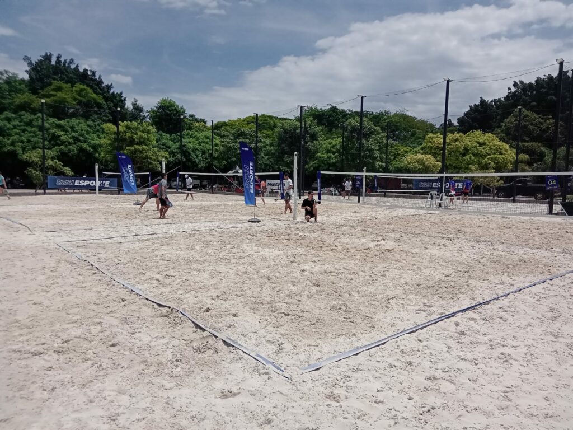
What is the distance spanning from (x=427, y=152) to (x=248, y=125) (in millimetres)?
28543

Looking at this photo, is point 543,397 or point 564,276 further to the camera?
point 564,276

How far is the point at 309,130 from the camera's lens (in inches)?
1496

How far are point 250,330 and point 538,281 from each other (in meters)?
4.33

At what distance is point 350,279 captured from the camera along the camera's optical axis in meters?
5.77

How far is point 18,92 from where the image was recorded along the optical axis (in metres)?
41.1

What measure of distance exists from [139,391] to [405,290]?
3671mm

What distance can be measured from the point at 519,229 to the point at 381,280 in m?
7.38

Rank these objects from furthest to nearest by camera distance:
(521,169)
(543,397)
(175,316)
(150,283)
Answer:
(521,169)
(150,283)
(175,316)
(543,397)

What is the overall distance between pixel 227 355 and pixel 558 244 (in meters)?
8.30

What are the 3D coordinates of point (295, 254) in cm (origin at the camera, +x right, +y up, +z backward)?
(17, -74, -738)

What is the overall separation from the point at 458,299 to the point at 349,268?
1833 mm

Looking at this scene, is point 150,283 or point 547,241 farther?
point 547,241

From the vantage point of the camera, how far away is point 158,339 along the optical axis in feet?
12.5

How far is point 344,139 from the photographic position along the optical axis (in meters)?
38.9

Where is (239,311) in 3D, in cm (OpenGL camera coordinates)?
(-55, -111, -455)

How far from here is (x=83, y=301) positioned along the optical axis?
15.5 ft

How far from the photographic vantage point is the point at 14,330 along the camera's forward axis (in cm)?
393

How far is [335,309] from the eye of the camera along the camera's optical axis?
462 cm

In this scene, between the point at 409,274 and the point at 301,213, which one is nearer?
the point at 409,274

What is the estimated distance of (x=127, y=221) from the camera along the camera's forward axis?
11922 mm

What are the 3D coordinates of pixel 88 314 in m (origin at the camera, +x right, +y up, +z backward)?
(-2.19, -1.10, -4.33)

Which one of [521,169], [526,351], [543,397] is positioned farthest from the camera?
[521,169]
